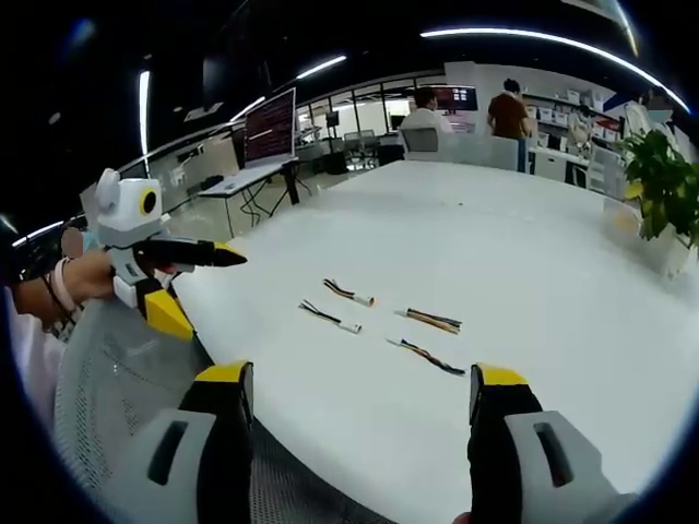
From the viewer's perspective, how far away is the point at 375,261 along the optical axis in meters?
0.378

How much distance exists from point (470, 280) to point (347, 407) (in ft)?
0.765

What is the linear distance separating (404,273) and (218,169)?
573.8 cm

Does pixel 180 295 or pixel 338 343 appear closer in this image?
pixel 338 343

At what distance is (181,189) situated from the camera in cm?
395.2

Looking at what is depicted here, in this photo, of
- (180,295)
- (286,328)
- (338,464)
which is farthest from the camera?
(180,295)

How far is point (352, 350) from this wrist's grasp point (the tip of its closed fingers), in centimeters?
12.0

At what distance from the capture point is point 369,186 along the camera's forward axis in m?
0.791

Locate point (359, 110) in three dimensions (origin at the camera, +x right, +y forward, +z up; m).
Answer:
(0.089, 5.085, 4.126)

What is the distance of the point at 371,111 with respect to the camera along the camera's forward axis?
16.107 ft

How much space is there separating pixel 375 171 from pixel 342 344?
3.028ft

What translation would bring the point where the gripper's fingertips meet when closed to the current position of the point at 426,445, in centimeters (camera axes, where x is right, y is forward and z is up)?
(4.6, 1.4, -9.2)

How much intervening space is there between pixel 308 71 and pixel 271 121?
4.572 m

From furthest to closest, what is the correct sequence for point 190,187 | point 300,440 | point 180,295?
1. point 190,187
2. point 180,295
3. point 300,440

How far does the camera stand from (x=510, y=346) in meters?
0.200

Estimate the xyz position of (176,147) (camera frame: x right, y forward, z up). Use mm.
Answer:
(-4173, 3586, 2770)

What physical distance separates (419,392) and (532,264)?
281 mm

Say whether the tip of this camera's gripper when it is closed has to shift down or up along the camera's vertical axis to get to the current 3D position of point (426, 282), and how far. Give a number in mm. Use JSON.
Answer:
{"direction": "up", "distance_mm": 34}

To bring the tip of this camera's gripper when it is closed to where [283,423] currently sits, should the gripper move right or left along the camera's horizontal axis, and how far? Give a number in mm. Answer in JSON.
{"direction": "left", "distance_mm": 81}

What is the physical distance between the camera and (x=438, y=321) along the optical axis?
0.833 feet

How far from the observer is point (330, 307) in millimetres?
305

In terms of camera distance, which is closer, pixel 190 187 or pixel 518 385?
pixel 518 385

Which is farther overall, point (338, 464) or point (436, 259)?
point (436, 259)

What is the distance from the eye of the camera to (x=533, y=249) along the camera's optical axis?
0.330 meters

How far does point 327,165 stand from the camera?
15.973 ft

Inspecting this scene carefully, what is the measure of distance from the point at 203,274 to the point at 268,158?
0.479m

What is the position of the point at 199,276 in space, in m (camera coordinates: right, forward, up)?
(-0.364, 0.446, -0.022)
